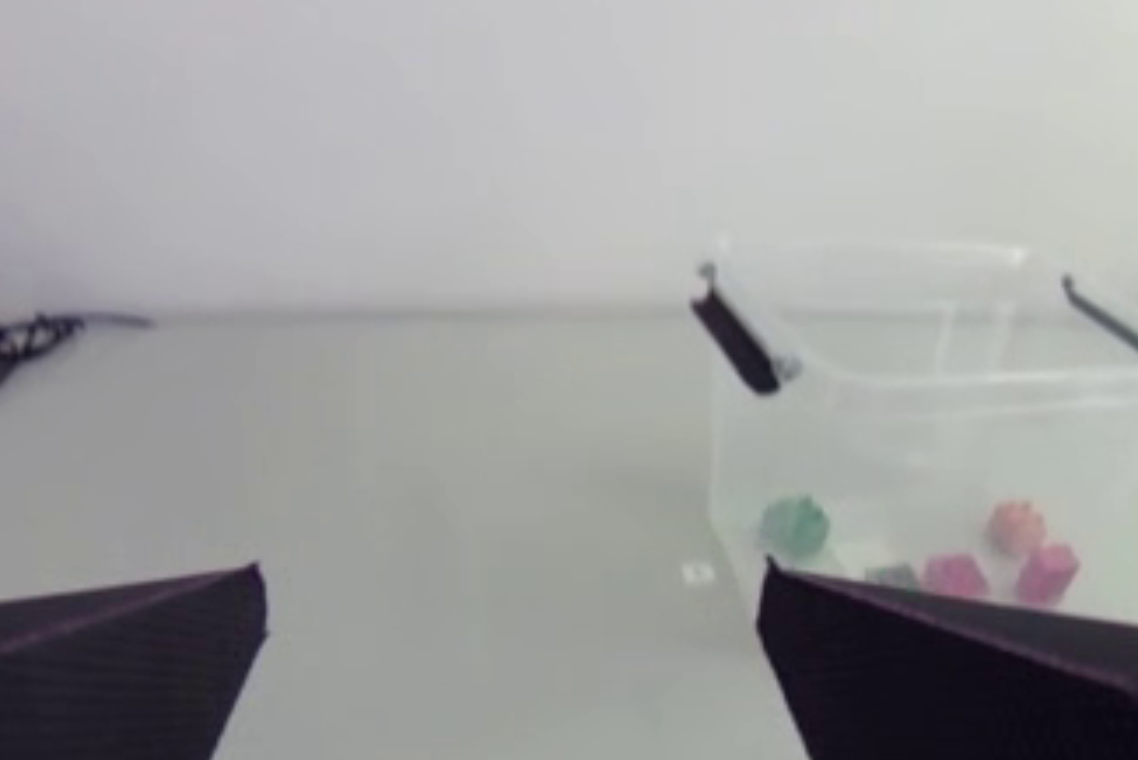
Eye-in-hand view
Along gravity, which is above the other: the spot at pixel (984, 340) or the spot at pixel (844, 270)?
spot at pixel (844, 270)
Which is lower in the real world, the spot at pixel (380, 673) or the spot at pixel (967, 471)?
spot at pixel (380, 673)
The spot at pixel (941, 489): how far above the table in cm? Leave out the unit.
11.3
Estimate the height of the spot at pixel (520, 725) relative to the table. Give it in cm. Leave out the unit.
0.0
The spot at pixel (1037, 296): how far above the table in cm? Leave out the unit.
15.0
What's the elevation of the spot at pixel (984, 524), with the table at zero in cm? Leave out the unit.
8.5
